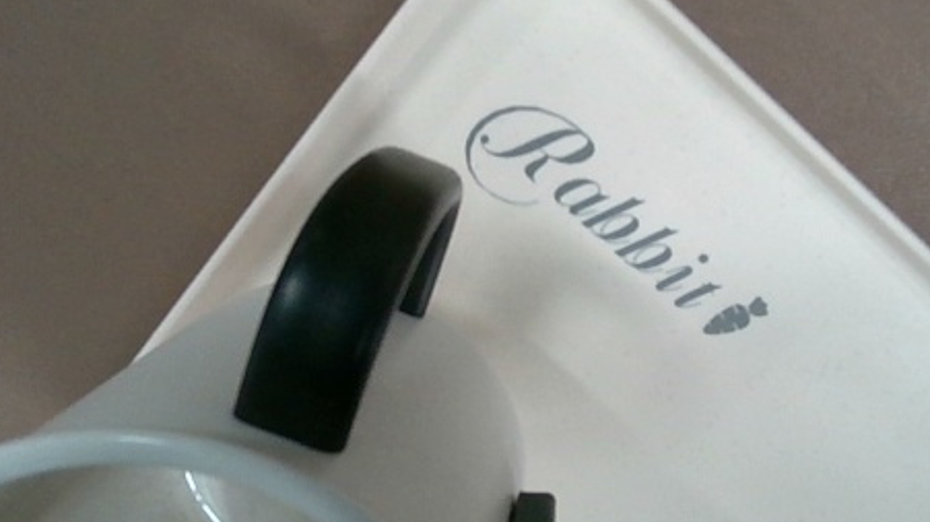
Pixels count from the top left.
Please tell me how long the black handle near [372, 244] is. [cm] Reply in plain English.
Taking its longest dimension, the black handle near [372, 244] measures about 4.6 cm.
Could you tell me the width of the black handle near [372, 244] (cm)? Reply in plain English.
In reality, the black handle near [372, 244] is 1.5 cm wide.
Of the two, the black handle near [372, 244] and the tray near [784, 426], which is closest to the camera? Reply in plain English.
Of the two, the black handle near [372, 244] and the tray near [784, 426], the one nearest the camera is the black handle.
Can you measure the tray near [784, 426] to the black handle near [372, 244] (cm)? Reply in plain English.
The tray near [784, 426] and the black handle near [372, 244] are 14.5 cm apart.
